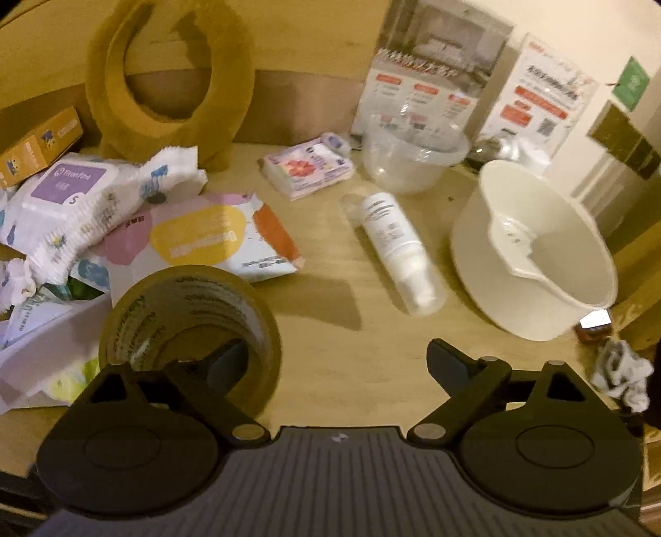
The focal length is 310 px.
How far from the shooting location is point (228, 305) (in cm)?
15.2

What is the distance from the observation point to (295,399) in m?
0.173

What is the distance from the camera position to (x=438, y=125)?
318mm

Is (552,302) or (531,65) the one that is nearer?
(552,302)

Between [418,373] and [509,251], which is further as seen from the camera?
[418,373]

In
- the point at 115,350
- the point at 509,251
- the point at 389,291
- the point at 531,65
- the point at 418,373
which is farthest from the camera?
the point at 531,65

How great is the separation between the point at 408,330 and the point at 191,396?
0.174 metres

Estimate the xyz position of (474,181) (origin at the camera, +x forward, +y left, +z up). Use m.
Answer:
(0.361, -0.172, 0.115)

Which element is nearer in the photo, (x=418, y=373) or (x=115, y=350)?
(x=115, y=350)

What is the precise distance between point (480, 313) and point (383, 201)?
0.405 ft

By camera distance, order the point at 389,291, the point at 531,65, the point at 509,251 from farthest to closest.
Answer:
the point at 531,65 > the point at 389,291 > the point at 509,251

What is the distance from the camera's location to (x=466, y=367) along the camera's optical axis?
9.5 cm

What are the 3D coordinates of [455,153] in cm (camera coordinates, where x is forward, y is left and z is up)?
(25.5, -10.5, 10.7)

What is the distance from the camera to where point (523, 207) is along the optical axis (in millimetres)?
286

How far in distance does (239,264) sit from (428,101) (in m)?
0.285

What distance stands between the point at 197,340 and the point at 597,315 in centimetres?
39.1

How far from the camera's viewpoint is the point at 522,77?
276mm

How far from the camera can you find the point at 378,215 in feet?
0.776

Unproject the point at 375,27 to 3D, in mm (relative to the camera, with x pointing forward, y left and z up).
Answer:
(212, -31, 218)

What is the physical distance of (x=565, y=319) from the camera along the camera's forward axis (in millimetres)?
187

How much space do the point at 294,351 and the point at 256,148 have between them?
0.222 m

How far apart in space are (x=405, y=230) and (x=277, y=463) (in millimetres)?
201

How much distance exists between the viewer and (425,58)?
0.270 m
